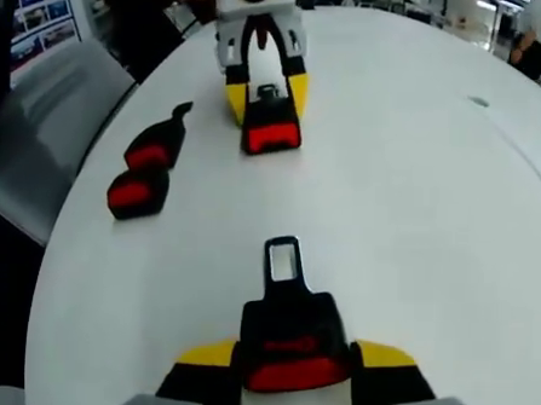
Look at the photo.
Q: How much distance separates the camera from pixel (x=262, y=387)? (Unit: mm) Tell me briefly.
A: In this image, the depth of pixel (x=262, y=387) is roughly 89 mm.
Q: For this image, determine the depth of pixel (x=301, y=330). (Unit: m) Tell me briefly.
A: In camera coordinates, pixel (x=301, y=330) has a depth of 0.103 m.
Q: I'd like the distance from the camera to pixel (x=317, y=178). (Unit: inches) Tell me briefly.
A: Pixel (x=317, y=178) has a depth from the camera of 7.9 in.
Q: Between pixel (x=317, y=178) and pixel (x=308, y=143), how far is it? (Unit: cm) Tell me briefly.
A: As the crow flies, pixel (x=308, y=143) to pixel (x=317, y=178) is 4.9 cm.
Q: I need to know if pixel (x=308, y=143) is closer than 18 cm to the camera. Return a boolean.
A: false
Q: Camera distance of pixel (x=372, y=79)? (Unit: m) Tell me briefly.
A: From the lens, pixel (x=372, y=79) is about 0.333 m away.
